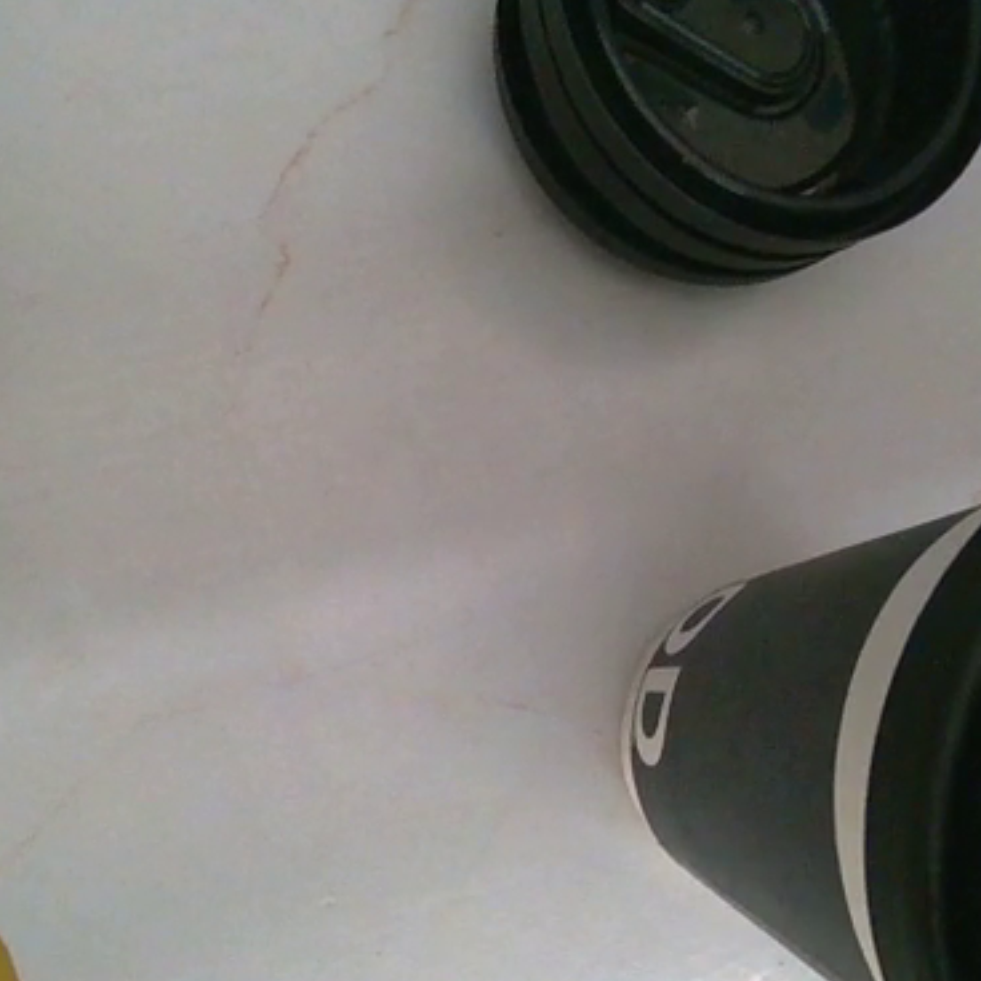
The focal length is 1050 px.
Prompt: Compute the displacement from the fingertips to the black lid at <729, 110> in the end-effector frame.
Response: right: 1.4 inches / up: 2.7 inches / forward: 5.7 inches

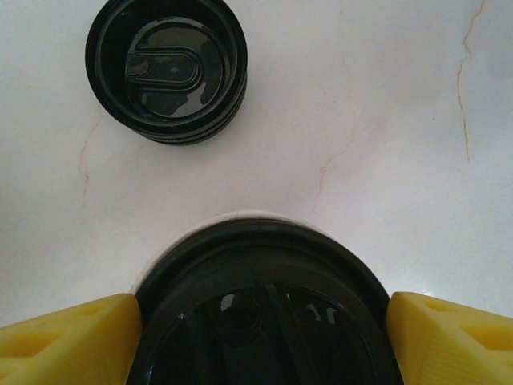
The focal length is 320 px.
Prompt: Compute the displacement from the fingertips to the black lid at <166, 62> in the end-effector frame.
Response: left: 2.3 inches / up: 2.4 inches / forward: 5.4 inches

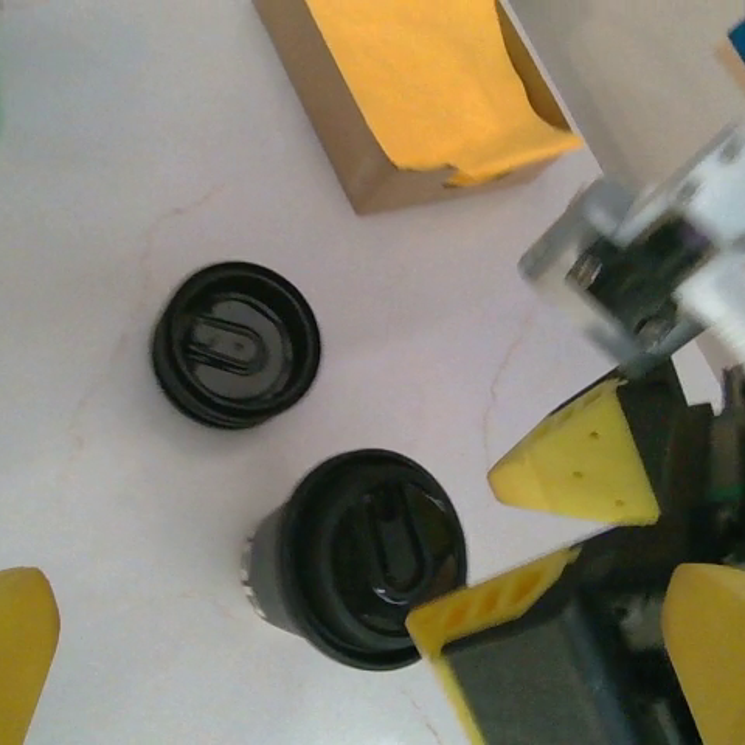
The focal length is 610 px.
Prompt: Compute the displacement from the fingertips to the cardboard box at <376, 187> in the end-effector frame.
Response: right: 0.6 inches / up: 0.1 inches / forward: 14.8 inches

